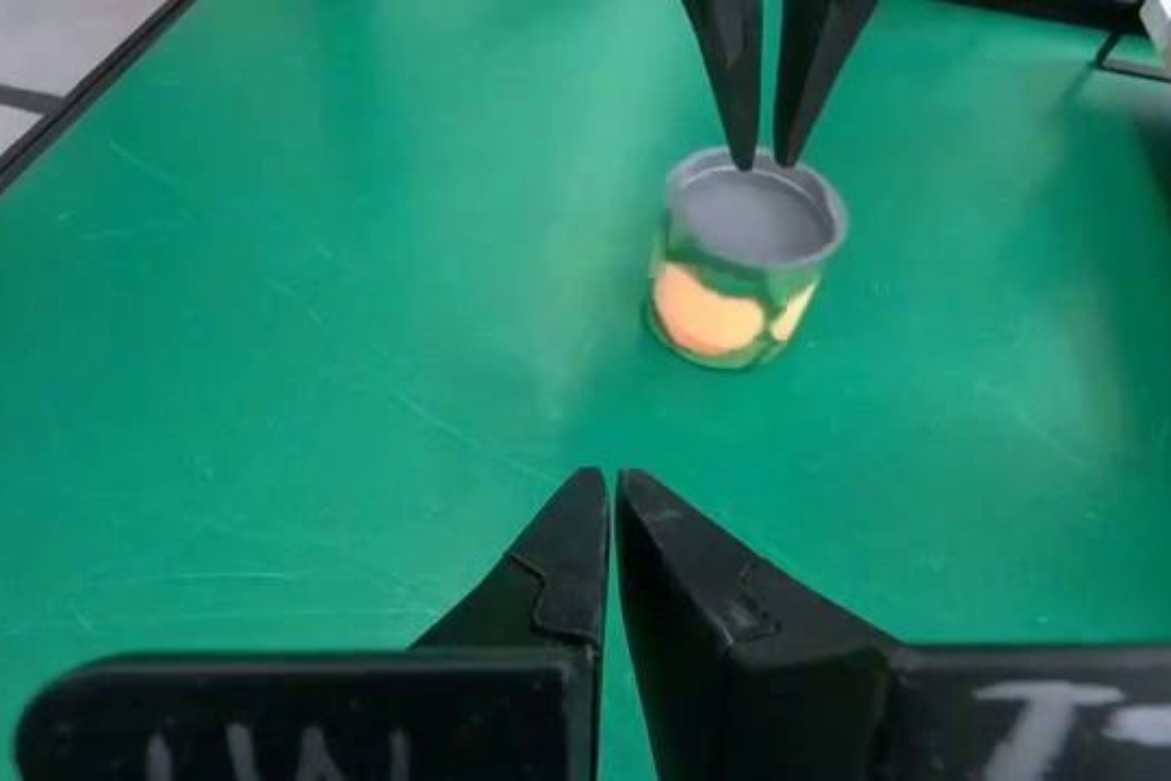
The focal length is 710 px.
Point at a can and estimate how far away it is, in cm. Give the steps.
Position in the image: (751, 231)
Edges: (727, 367), (766, 150)
Apparent size = √((766 − 727)² + (367 − 150)²) = 220 px
Actual size ≈ 8.0 cm
Depth = focal length × actual size / apparent size = 710 × 8.0 / 220 = 25.8 cm
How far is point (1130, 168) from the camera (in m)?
0.36
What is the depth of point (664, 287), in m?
0.26
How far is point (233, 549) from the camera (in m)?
0.22
